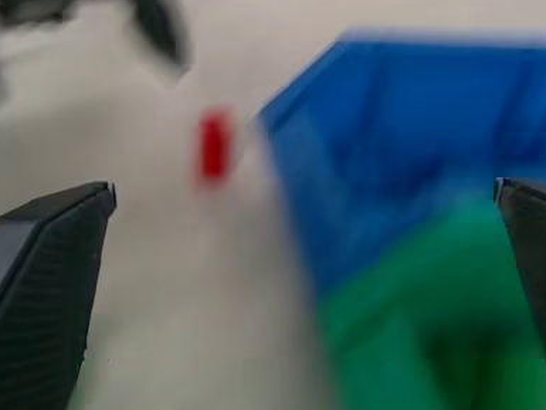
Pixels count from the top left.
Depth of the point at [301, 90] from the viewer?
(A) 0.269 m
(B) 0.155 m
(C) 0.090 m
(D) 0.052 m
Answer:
(A) 0.269 m
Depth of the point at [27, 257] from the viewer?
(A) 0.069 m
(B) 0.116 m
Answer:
(A) 0.069 m
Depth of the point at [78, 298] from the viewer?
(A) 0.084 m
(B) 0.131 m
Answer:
(A) 0.084 m
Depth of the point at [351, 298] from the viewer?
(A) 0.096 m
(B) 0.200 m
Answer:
(B) 0.200 m
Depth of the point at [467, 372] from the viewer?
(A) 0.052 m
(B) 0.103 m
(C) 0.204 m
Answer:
(C) 0.204 m
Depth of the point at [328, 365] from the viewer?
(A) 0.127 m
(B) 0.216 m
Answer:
(B) 0.216 m
